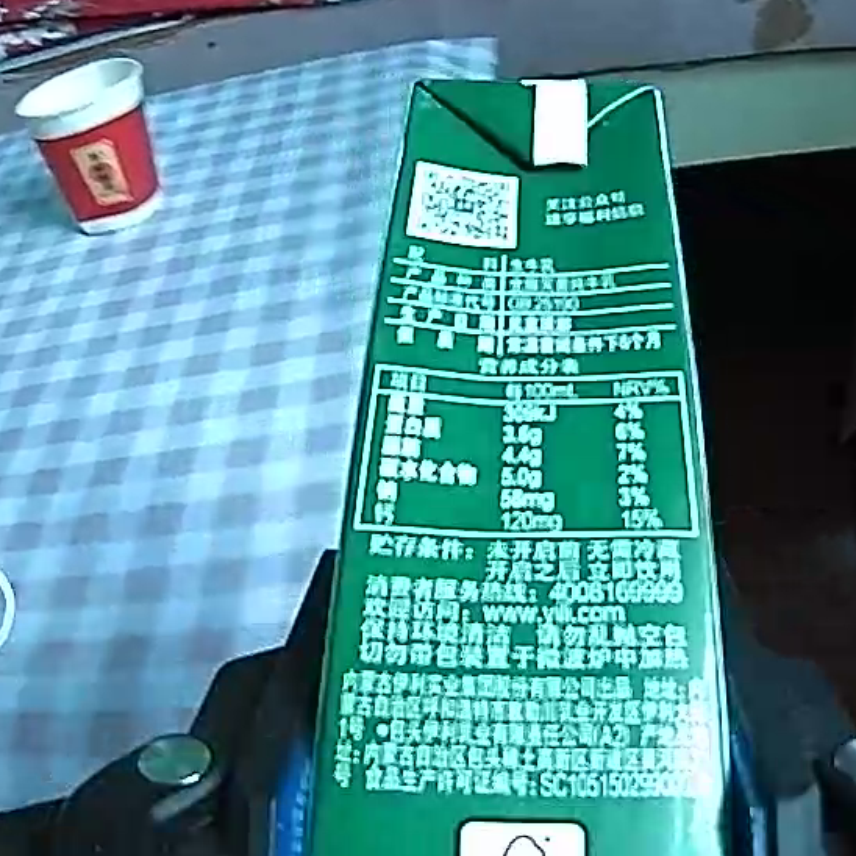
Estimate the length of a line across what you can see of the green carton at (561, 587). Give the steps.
Physical size ≈ 3.7 cm
Opposite edges: (335, 587), (717, 587)
Size in the image = 717 - 335 = 382 px
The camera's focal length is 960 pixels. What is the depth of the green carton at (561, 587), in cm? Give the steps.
Depth = focal length × physical size / size in the image = 960 × 3.7 / 382 = 9.3 cm
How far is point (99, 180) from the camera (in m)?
0.476
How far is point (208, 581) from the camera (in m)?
0.289
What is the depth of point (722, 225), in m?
1.203
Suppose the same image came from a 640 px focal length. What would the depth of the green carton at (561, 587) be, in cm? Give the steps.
Depth = focal length × physical size / size in the image = 640 × 3.7 / 382 = 6.2 cm
